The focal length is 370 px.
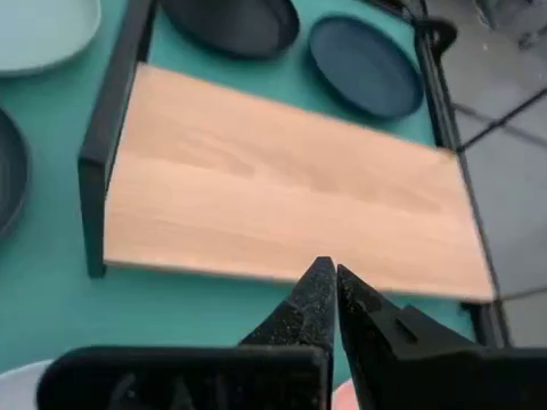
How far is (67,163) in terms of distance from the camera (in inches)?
12.94

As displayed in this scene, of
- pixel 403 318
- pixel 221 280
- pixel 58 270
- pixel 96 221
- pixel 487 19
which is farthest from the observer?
pixel 487 19

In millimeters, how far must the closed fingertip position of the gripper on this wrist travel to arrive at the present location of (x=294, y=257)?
223

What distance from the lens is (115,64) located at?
0.176 m

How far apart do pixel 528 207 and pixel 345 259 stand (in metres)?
2.220

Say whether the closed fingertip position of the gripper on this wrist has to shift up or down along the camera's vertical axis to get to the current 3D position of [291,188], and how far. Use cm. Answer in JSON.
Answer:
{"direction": "up", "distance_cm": 3.5}

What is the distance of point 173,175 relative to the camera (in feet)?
1.055

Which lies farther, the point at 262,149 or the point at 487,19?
the point at 487,19

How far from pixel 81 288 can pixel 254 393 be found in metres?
0.298

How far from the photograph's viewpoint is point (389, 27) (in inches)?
24.66

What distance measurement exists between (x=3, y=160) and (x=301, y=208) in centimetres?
25.4

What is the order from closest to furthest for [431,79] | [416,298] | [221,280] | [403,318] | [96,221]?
[403,318]
[96,221]
[221,280]
[416,298]
[431,79]

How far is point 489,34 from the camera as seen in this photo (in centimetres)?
283.4

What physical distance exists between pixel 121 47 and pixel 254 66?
30.7cm

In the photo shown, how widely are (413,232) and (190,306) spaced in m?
0.245

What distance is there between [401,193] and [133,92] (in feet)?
0.976

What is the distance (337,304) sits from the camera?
90 millimetres

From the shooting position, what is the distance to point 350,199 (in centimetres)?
38.4

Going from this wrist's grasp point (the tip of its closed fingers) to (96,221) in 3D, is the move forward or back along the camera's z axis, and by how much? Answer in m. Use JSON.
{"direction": "forward", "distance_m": 0.093}

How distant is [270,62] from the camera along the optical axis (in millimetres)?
482

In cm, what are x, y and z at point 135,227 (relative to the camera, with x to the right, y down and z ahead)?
(-10.6, 1.7, 28.9)

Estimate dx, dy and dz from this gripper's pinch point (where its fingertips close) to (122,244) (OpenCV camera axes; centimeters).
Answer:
(-12.8, 1.0, 17.1)

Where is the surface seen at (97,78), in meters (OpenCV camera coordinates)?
(-0.175, -0.127, 0.376)

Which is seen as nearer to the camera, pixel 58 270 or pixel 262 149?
pixel 58 270

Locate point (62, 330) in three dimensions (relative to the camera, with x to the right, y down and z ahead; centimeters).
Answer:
(-15.4, 9.2, 27.5)

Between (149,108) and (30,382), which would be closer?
(30,382)

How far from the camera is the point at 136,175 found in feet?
1.011
